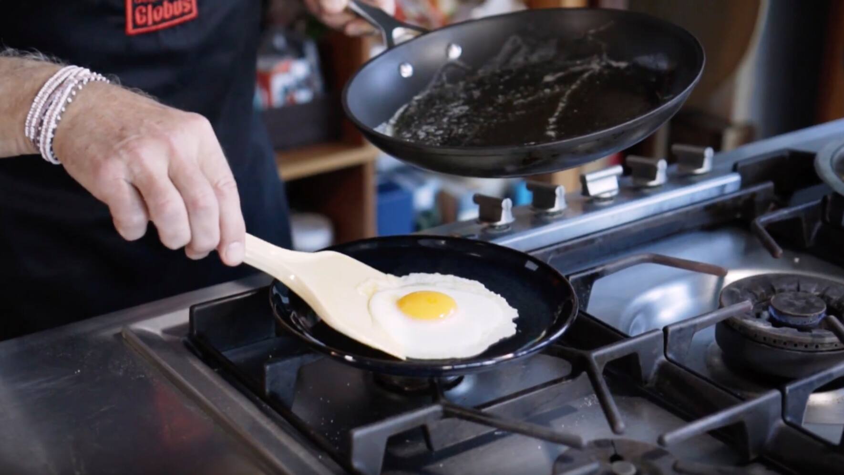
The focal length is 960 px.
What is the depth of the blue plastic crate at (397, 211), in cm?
217.2
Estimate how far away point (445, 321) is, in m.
0.787
